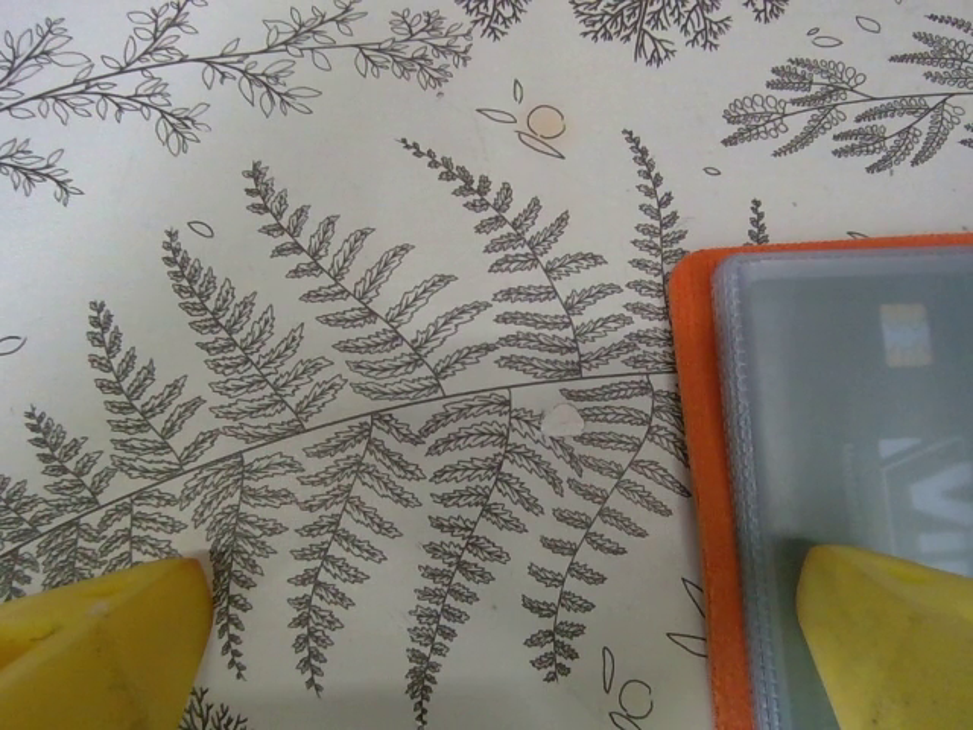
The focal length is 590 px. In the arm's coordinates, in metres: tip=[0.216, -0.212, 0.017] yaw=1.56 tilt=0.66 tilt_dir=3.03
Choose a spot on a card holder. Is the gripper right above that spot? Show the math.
Card holder: at (829, 441)
Where the gripper would land: (499, 577)
Gap right in the picture ≈ 0.055 m
Gap up in the picture ≈ 0.022 m
Picture right, in the arm's axes = (cos(yaw), sin(yaw)) = (cos(1.56), sin(1.56)) = (0.011, 1.000)
Picture up, in the arm's axes = (-sin(yaw), cos(yaw)) = (-1.000, 0.011)
Move = gap right × picture right + gap up × picture up = 0.055 × (0.011, 1.000) + 0.022 × (-1.000, 0.011) = (-0.021, 0.055) m
Goal = tip + move = (0.216, -0.212) + (-0.021, 0.055) = (0.195, -0.157) m
Length of the move = √((-0.021)² + 0.055²) = 0.059 m
Lined up (within 0.02 m)? 0.059 ≥ 0.02, so no
